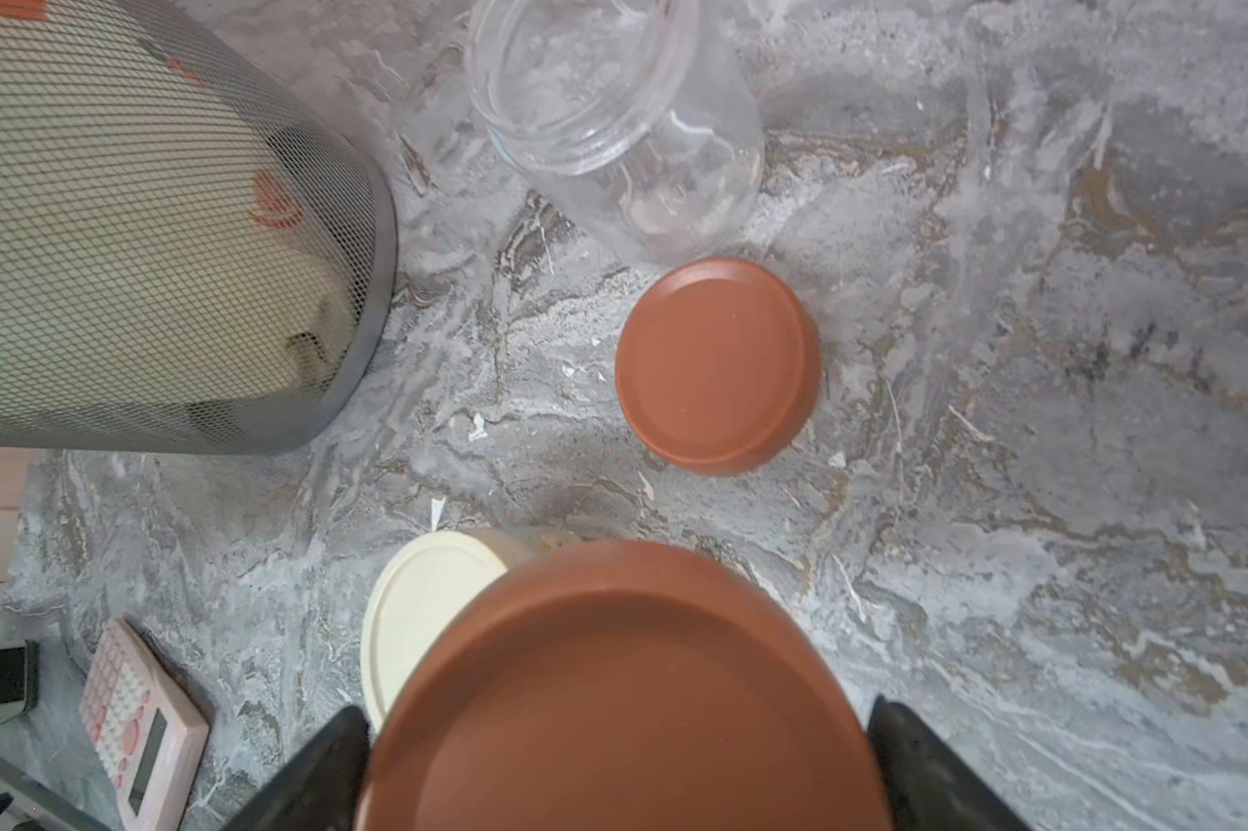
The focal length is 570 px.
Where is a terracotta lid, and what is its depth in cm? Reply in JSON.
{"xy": [720, 340], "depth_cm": 23.2}
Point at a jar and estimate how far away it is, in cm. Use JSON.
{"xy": [612, 99], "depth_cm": 18.0}
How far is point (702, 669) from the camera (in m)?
0.080
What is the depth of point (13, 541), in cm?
58.3
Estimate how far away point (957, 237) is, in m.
0.212
